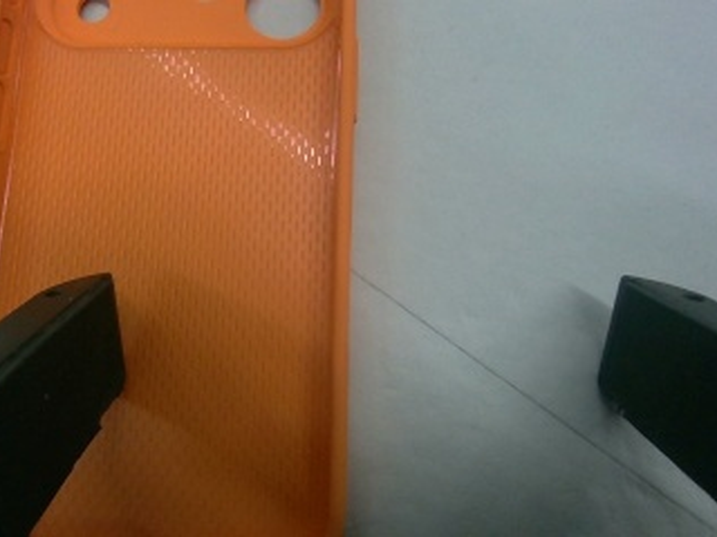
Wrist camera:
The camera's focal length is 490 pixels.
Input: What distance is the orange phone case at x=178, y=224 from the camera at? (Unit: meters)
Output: 0.090 meters
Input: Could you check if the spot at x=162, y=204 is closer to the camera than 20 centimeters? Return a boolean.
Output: true
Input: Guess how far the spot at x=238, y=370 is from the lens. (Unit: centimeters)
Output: 8.5 centimeters
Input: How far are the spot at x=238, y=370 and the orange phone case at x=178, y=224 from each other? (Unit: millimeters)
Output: 30 millimeters
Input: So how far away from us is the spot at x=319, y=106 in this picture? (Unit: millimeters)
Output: 104 millimeters
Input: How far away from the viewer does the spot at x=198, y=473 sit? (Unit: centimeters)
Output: 8.2 centimeters
